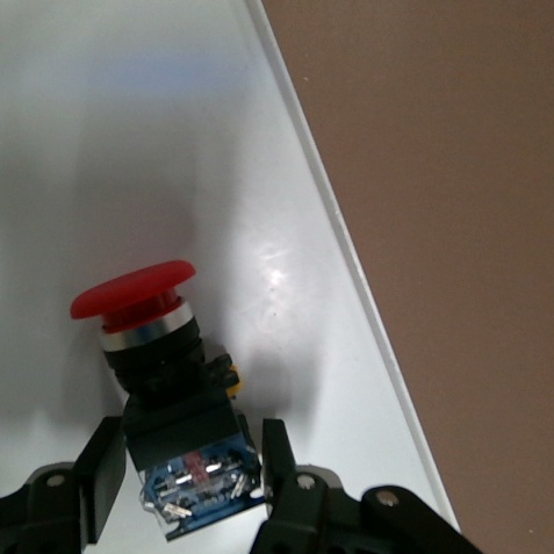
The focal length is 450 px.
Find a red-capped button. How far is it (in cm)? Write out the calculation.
Location: (138, 296)
Opposite edges: (86, 317), (191, 277)
Size in the image = √((191 - 86)² + (317 - 277)²) = 112 px
True size ≈ 3.3 cm
Distance from the camera = focal length · true size / size in the image = 450 · 3.3 / 112 = 13.3 cm
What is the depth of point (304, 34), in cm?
21.8
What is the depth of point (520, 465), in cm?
26.0
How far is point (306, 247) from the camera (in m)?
0.16
